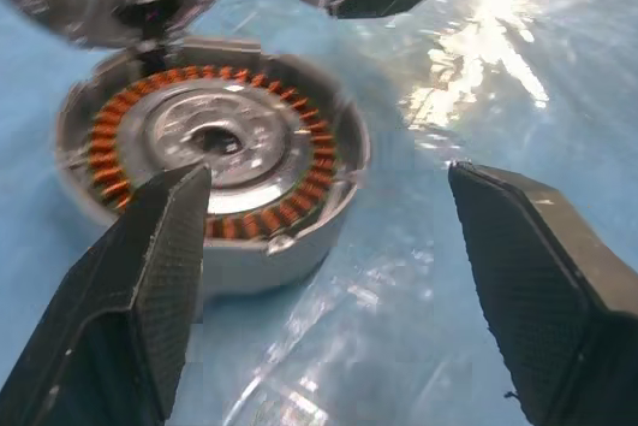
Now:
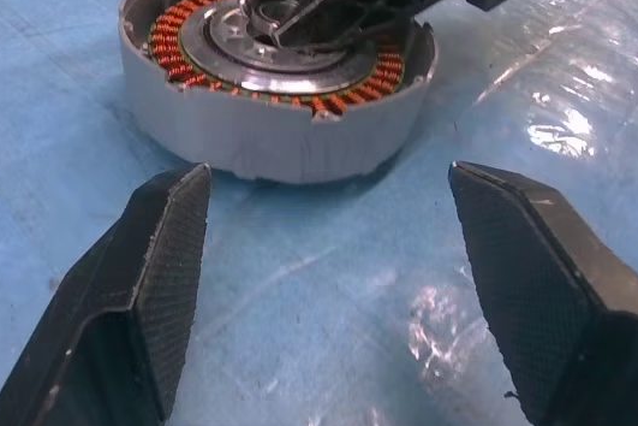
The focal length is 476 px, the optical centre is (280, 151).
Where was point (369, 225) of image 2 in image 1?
[323, 311]
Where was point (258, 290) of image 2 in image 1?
[236, 405]
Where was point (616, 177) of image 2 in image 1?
hidden
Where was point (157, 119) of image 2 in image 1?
hidden
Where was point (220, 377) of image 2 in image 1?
out of view
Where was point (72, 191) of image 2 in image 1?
hidden
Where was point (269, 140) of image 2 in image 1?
[227, 265]
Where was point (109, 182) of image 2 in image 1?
hidden
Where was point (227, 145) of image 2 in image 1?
hidden
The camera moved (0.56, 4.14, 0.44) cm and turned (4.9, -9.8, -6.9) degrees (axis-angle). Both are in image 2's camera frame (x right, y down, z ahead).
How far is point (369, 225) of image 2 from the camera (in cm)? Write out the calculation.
Match in image 1: (323, 311)
Lens distortion: small
Corrected for the turn = (323, 311) rotated by (-4.9, 9.8, 6.9) degrees = (386, 372)
Shift in y = 372 - 225 = 147 px
Pixels from centre = 372 - 151 = 221 px
Depth = (focal length · move down - pixels from centre · move ahead) / shift = (476 · 4.14 - 221 · 0.44) / 147 = (1970.64 - 97.24) / 147 = 1873.4 / 147 = 12.7 cm
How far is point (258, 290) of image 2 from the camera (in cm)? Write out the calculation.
Match in image 1: (236, 405)
Lens distortion: small
Corrected for the turn = (236, 405) rotated by (-4.9, 9.8, 6.9) degrees = (283, 455)
Shift in y = 455 - 290 = 165 px
Pixels from centre = 455 - 151 = 304 px
Depth = (focal length · move down - pixels from centre · move ahead) / shift = (476 · 4.14 - 304 · 0.44) / 165 = (1970.64 - 133.76) / 165 = 1836.88 / 165 = 11.1 cm
